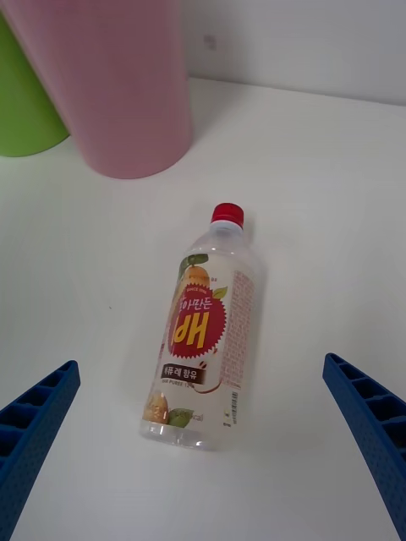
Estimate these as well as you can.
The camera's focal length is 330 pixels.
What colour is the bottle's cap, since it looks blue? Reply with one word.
Red

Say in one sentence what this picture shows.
A plastic drink bottle with Korean writing on its label lies on a white surface between two dark blue gripper fingers.

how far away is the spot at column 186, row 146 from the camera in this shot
I'd estimate 0.405m.

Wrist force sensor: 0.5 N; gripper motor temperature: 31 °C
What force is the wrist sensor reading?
The wrist force sensor reads 0.5 N.

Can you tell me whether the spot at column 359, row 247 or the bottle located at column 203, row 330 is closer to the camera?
That would be the bottle located at column 203, row 330.

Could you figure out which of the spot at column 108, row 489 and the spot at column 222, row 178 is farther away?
That would be the spot at column 222, row 178.

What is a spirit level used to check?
Whether a surface is level

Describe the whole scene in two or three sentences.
A clear plastic bottle with a fruit-themed label lies on a plain white surface. Behind it at the top left are a pink container and part of a green one. Dark blue gripper fingers show at the left and right edges.

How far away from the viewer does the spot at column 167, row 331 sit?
The camera is 0.258m from the spot at column 167, row 331.

